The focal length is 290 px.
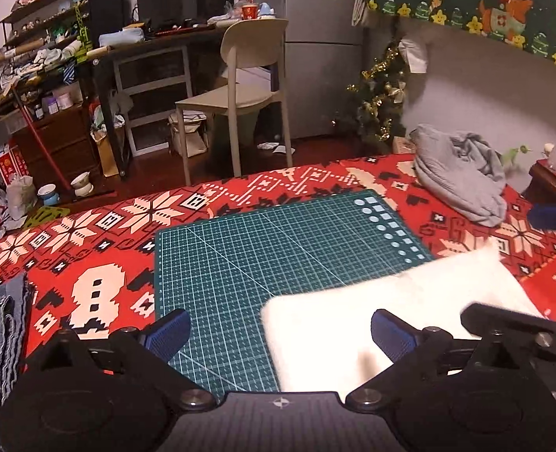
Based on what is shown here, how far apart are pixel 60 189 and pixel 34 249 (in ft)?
4.551

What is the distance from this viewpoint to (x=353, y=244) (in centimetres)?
31.4

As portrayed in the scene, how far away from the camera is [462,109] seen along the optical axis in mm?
1070

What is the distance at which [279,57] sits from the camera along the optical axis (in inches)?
39.50

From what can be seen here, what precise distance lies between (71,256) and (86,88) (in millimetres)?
1472

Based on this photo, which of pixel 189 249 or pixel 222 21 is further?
pixel 222 21

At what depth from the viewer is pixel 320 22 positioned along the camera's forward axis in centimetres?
127.0

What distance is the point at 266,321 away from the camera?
0.212 metres

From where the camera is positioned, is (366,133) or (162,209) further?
(366,133)

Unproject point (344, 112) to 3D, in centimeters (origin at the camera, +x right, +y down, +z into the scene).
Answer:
(39.2, -68.1, 161.1)

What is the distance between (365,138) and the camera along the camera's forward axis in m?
1.472

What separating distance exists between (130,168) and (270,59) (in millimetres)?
1053

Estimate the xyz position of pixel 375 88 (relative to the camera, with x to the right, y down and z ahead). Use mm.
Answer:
(508, -739, 1362)

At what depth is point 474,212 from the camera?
34.1 centimetres

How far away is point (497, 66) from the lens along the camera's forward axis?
79.6 centimetres

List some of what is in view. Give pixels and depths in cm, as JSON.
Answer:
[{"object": "white garment", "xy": [360, 323], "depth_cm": 20.3}]

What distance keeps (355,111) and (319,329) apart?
1.561 meters

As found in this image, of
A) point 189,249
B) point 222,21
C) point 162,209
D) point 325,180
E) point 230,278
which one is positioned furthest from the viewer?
point 222,21
